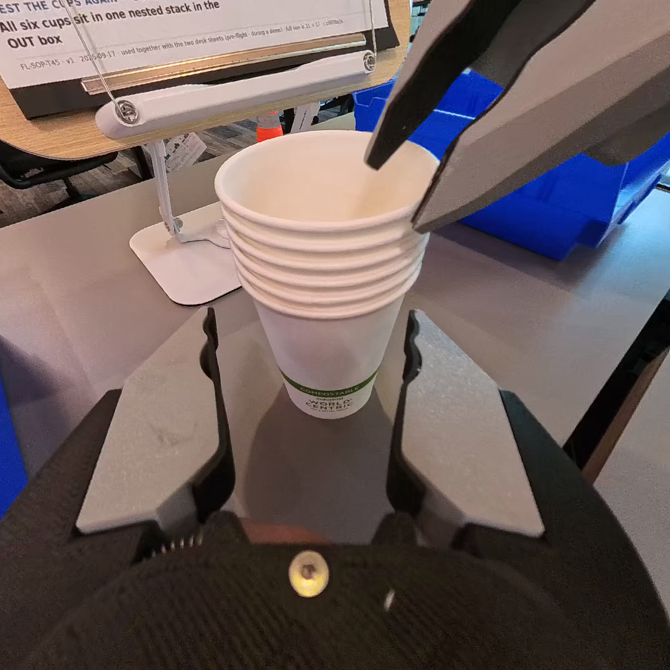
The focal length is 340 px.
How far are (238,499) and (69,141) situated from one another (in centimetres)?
23.2

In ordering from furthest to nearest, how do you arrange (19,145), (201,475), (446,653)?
(19,145), (201,475), (446,653)

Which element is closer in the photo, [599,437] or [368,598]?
[368,598]

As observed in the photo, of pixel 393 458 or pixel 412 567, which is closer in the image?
pixel 412 567

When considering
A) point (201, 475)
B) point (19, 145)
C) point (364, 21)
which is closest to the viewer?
point (201, 475)

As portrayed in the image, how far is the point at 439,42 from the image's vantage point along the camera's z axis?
97mm

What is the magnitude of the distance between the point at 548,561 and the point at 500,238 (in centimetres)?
37.3

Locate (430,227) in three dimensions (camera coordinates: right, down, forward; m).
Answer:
(0.029, -0.034, 0.108)

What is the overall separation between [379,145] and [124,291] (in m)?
0.293

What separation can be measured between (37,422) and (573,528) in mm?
295

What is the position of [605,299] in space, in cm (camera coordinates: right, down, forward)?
(23.1, -3.0, 30.8)

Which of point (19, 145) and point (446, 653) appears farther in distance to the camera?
point (19, 145)

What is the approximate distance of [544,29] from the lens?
0.109m

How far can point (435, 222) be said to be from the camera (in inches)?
4.14

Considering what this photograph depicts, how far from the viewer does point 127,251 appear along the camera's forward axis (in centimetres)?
35.7

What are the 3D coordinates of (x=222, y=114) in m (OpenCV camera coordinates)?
(-0.079, -0.151, 0.228)

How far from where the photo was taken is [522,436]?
0.079 m

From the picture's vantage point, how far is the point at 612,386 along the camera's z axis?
25.5 cm

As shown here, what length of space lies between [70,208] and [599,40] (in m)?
0.546

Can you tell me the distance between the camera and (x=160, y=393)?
8.4 centimetres

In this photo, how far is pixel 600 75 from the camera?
7.2 centimetres

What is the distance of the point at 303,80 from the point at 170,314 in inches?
8.29

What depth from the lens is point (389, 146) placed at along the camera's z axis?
0.119m
